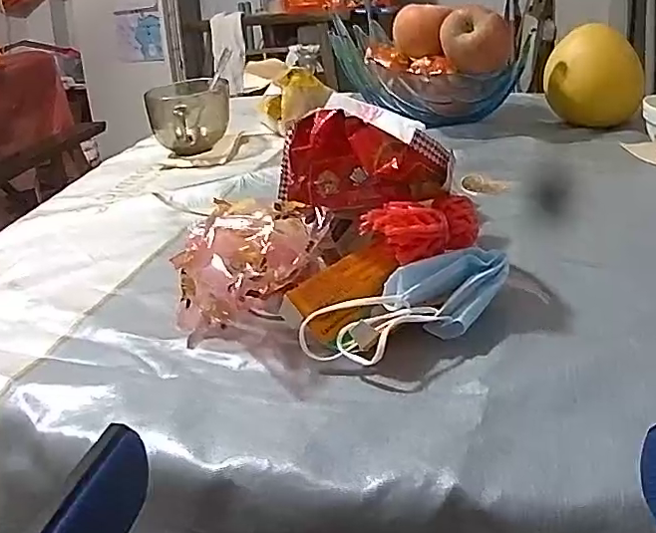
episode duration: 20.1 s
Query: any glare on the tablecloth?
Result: Yes, there are bright reflections on it, especially along the near side.
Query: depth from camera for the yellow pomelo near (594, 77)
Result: 0.632 m
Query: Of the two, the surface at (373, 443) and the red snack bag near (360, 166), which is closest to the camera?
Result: the surface at (373, 443)
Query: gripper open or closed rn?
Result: It looks open, with the two blue fingers far apart at the left and right edges.
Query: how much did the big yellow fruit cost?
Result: Can't tell from the photo, there's no price visible on it.
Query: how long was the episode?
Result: The episode was 20.1 s long.
